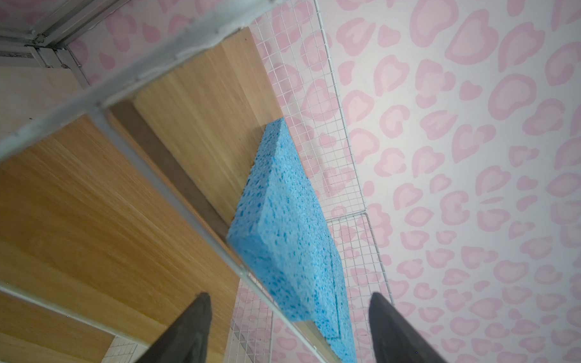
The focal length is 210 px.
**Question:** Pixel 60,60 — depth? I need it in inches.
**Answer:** Estimated at 16.7 in.

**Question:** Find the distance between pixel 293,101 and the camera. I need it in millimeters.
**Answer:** Somewhere near 435 mm.

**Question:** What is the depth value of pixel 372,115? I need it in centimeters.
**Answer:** About 43.0 cm from the camera.

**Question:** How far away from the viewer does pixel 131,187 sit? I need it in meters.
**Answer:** It's roughly 0.229 m from the lens.

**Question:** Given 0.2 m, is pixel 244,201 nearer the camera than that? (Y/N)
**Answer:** Y

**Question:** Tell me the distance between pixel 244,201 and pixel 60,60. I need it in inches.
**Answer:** About 23.4 in, straight-line.

